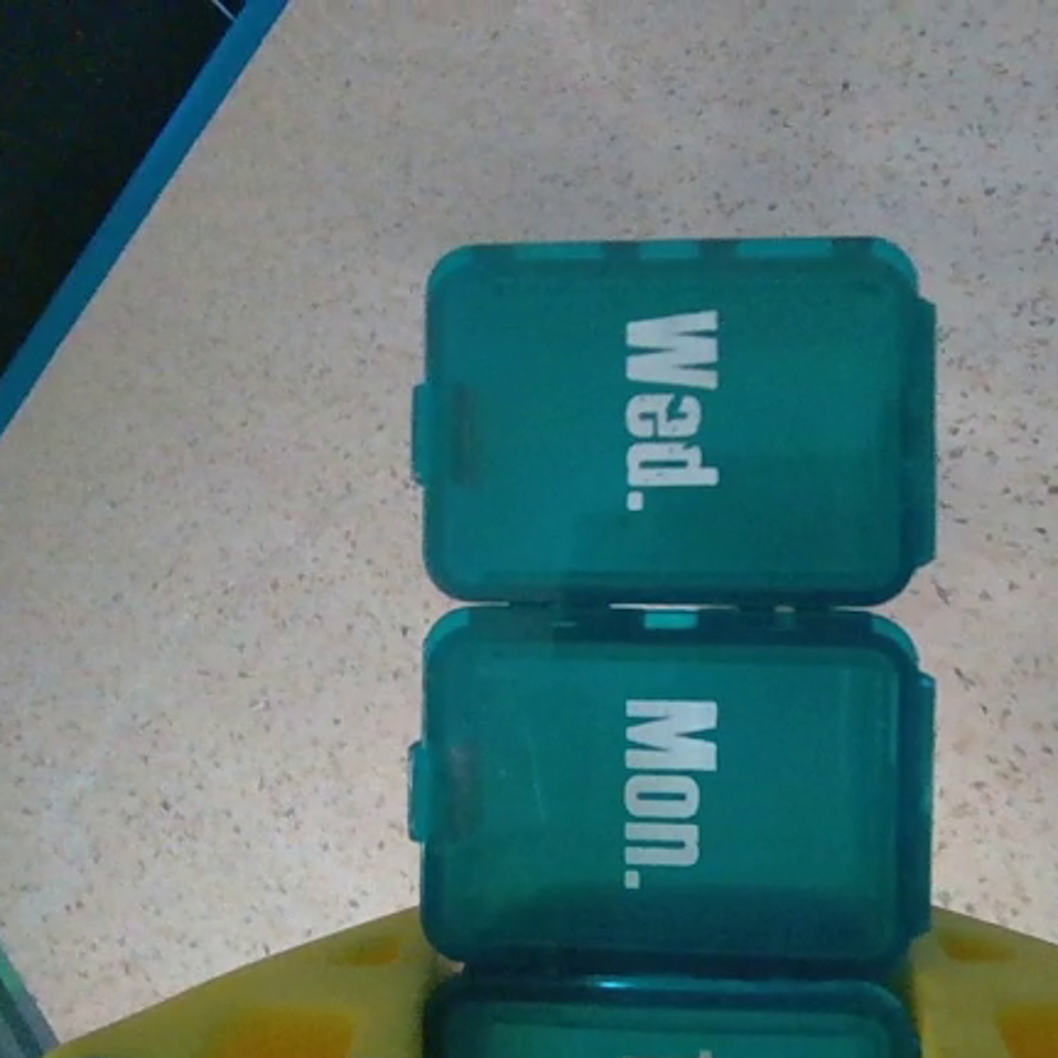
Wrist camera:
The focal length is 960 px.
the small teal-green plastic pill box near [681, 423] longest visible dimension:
4.1cm
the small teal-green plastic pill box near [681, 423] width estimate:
2.8cm
